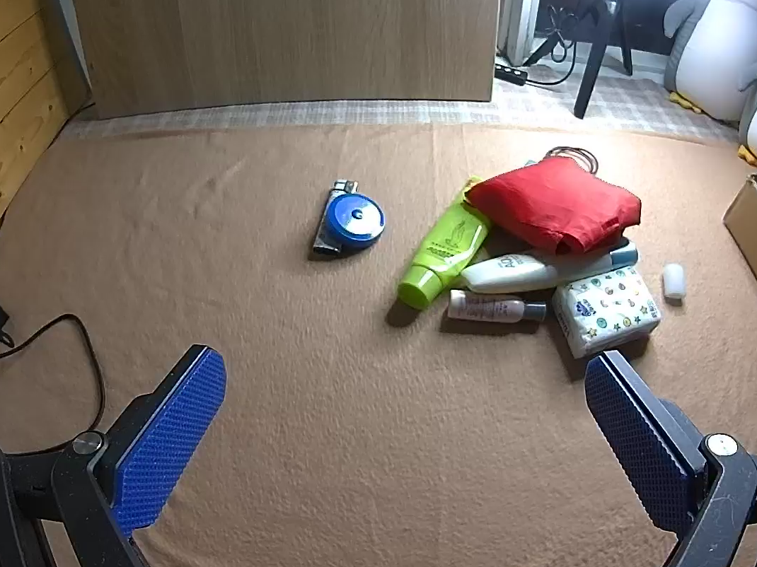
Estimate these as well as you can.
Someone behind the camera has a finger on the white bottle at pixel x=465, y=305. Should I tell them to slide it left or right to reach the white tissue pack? right
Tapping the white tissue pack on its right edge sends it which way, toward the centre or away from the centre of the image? toward the centre
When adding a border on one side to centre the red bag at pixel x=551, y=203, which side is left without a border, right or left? left
